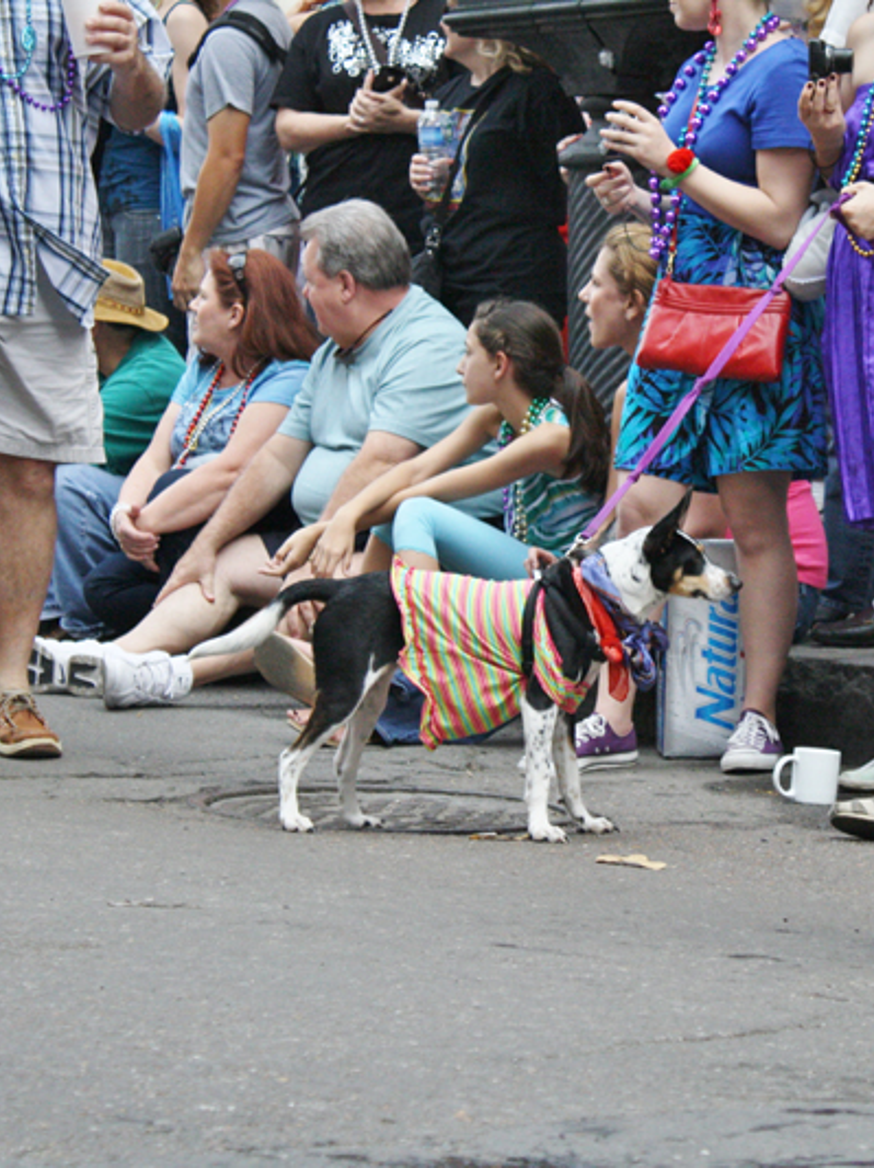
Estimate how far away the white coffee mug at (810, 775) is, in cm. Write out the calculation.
Edge pixels: (772, 775), (838, 775)
Physical size ~ 16.7 cm
Size in the image = 838 - 772 = 66 px
Focal length ~ 3980 px
Depth = focal length * physical size / size in the image = 3980 * 16.7 / 66 = 1007.1 cm
